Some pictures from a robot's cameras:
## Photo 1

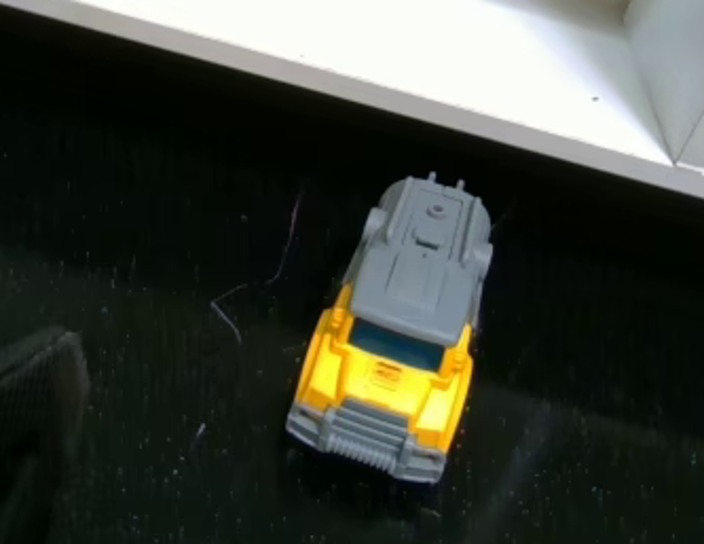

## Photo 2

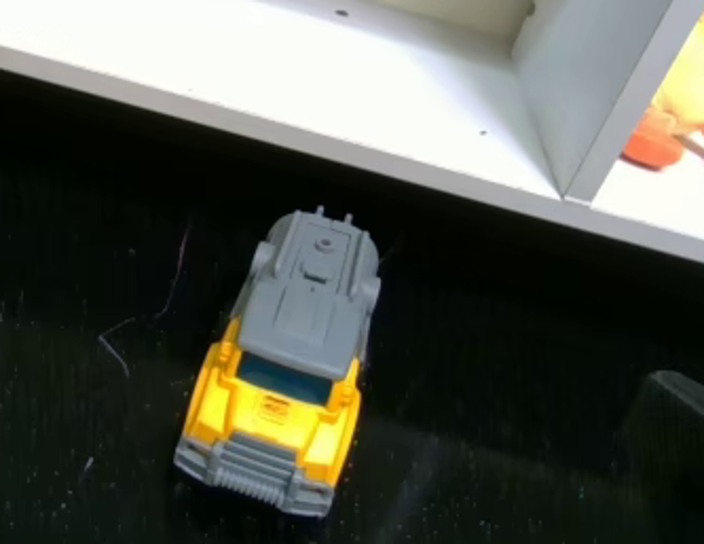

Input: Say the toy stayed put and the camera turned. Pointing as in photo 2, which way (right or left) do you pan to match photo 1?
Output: Left.
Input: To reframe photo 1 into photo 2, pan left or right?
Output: Right.
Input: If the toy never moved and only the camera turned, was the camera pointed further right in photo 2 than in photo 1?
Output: Yes.
